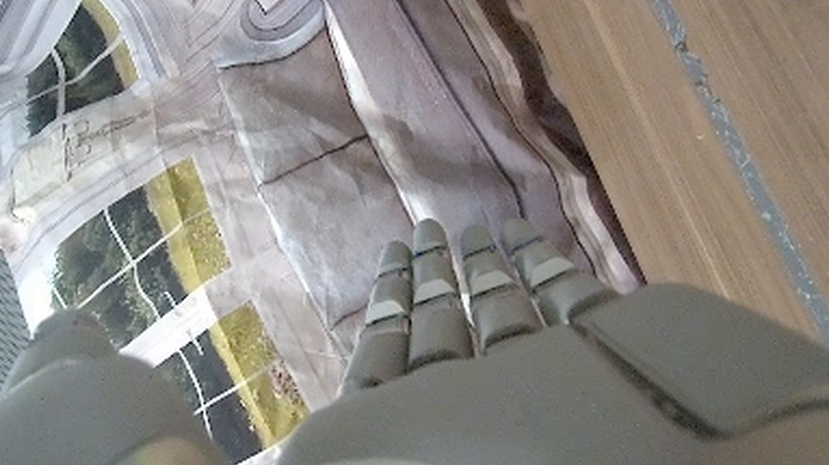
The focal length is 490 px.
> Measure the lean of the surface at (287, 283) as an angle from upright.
17°.
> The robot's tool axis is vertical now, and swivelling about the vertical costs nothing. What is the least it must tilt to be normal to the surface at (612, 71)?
0°.
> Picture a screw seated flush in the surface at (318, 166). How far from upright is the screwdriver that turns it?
76°.
